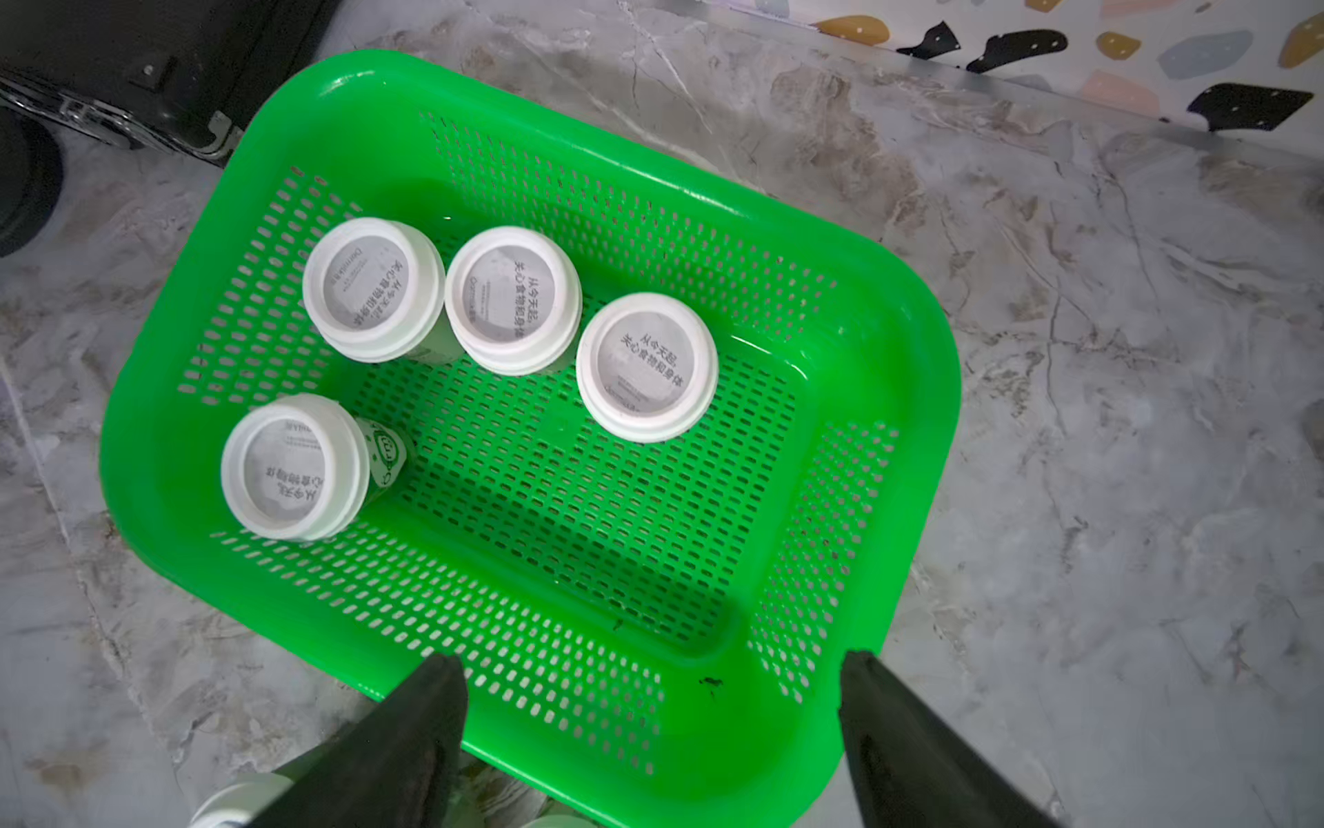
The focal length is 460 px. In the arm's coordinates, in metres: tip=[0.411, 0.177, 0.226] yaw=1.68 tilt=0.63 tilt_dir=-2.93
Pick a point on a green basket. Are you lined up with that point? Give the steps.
Green basket: at (650, 590)
Going straight down, the gripper lands at: (677, 554)
Error right in the picture: about -0.016 m
Error up in the picture: about -0.021 m
Picture right, in the arm's axes = (cos(yaw), sin(yaw)) = (cos(1.68), sin(1.68)) = (-0.109, 0.994)
Picture up, in the arm's axes = (-sin(yaw), cos(yaw)) = (-0.994, -0.109)
Move = error right * picture right + error up * picture up = -0.016 * (-0.109, 0.994) + (-0.021) * (-0.994, -0.109) = (0.023, -0.014) m
Goal = tip + move = (0.411, 0.177) + (0.023, -0.014) = (0.434, 0.163) m
Distance to move = sqrt(0.023^2 + (-0.014)^2) = 0.027 m
Lined up (within 0.02 m)? 0.027 >= 0.02, so no
